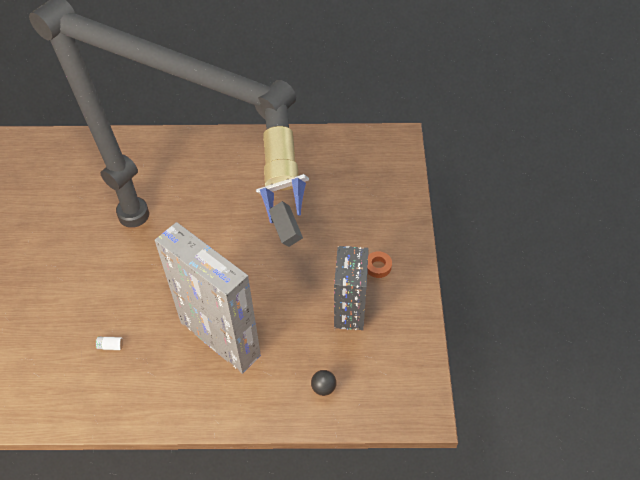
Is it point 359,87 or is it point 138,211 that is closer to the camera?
point 138,211

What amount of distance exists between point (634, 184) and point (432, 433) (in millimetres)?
1926

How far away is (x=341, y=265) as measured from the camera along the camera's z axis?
1.492m

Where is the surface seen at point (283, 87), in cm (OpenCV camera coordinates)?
(-7.0, -29.2, 143.3)

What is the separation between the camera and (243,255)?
1719mm

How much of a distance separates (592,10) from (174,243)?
2.992 metres

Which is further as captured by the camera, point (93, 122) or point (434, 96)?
point (434, 96)

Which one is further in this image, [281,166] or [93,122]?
[93,122]

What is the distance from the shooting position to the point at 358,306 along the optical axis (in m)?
1.522

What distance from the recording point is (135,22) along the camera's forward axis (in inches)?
142.71

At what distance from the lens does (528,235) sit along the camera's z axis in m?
2.829

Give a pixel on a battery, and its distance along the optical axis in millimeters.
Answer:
[109,343], 1559 millimeters

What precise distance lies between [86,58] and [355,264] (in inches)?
96.68

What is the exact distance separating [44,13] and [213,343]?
2.313 ft

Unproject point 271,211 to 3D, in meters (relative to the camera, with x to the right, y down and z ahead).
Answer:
(-0.088, -0.052, 1.363)

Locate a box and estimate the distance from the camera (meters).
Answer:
[350, 287], 1.468 meters

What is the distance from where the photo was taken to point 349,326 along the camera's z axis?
158.9 centimetres

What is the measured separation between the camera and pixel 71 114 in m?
3.249

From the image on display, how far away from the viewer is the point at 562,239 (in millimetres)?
2816
